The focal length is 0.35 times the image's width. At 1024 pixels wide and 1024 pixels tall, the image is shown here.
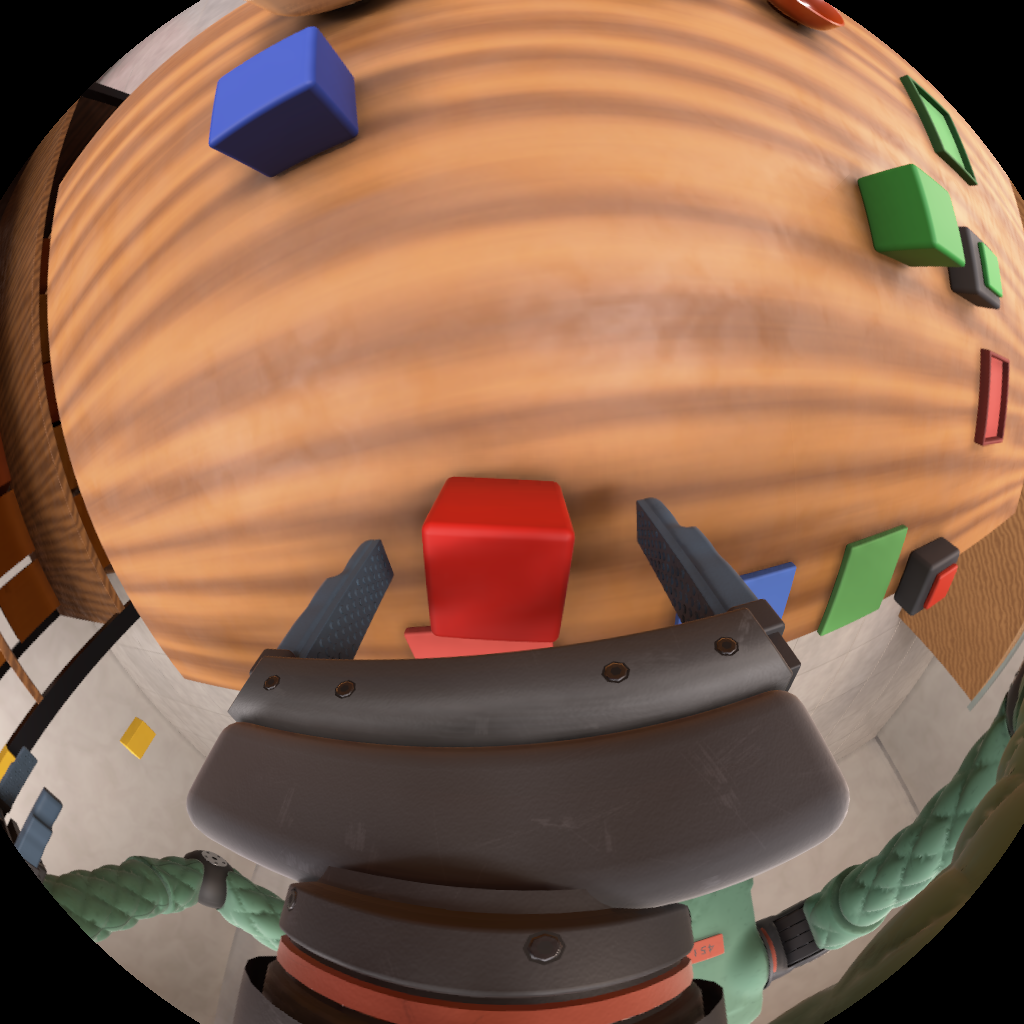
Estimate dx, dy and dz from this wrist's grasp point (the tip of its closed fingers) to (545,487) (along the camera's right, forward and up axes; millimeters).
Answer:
(17, 8, 23)

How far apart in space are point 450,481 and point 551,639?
0.270ft

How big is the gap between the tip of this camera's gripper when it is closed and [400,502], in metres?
0.06

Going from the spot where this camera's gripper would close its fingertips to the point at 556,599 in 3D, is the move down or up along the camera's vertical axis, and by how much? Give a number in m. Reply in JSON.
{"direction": "down", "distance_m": 0.021}

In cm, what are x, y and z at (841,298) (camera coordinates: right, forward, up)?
(19.1, 12.0, 12.4)

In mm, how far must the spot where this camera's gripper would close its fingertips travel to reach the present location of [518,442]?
46

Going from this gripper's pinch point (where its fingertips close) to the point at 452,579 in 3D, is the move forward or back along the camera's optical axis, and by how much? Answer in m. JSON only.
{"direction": "back", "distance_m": 0.021}

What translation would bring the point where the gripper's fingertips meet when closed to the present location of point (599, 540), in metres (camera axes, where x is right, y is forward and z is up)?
(0.048, 0.034, -0.003)

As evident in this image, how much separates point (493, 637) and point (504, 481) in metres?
0.07

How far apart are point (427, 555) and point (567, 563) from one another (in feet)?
0.17

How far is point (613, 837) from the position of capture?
29mm

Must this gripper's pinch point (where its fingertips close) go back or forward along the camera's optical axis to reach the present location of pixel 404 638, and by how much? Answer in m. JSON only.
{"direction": "forward", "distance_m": 0.066}

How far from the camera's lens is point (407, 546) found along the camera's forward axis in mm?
189

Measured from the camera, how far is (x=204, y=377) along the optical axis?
0.15 meters

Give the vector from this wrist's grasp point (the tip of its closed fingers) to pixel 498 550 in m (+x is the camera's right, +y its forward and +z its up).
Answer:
(-0.003, -0.027, -0.001)

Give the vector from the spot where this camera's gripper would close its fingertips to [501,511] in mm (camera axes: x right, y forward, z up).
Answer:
(-2, -17, 12)

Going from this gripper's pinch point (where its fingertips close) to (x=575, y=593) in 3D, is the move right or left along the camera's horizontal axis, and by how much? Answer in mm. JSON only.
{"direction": "right", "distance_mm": 38}

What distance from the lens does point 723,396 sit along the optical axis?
15.2cm

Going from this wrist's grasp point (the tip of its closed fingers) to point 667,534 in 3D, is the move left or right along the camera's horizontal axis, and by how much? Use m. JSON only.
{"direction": "right", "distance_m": 0.054}

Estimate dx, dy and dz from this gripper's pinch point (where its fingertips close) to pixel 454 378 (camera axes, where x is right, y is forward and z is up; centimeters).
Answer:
(-2.4, 0.0, 7.2)
